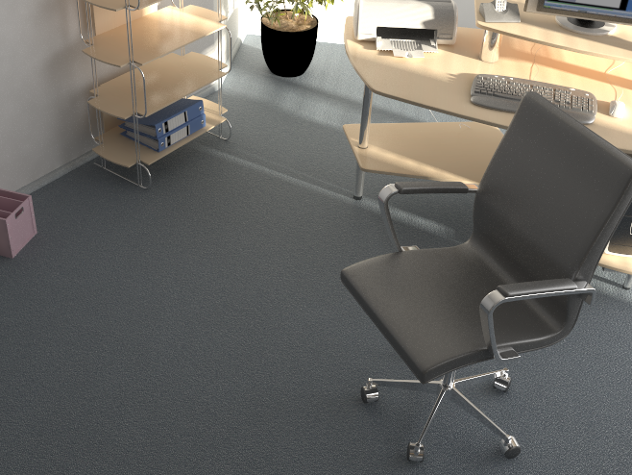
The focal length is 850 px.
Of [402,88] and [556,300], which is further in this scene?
[402,88]

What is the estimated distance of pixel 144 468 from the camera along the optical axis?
271 centimetres

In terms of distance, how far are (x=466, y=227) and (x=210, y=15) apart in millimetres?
1552

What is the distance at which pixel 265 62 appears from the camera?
198 inches

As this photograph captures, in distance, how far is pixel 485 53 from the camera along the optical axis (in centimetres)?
349

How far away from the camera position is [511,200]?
2648 mm

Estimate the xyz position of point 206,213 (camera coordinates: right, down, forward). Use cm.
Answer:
(-49, -11, 379)

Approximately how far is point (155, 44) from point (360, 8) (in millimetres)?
916

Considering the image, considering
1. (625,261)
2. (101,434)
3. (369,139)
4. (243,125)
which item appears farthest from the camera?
(243,125)

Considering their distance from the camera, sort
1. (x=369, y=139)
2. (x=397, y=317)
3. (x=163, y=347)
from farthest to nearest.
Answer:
(x=369, y=139)
(x=163, y=347)
(x=397, y=317)

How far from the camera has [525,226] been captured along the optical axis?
8.52 feet

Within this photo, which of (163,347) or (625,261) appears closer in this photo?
(163,347)

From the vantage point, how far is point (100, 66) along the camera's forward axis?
3.93 meters

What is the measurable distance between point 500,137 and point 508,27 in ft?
2.09

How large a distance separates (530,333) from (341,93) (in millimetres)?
2521

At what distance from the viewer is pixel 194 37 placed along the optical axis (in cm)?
379

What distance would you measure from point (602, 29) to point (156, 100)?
6.37ft

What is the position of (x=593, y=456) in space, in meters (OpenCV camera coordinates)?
(0.91, 0.72, 2.85)

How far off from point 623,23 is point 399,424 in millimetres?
1837

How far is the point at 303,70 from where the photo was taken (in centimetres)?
489

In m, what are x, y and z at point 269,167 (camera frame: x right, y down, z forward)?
(-0.23, -0.34, 4.12)

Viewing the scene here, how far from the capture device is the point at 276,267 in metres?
3.52

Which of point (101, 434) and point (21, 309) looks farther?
point (21, 309)
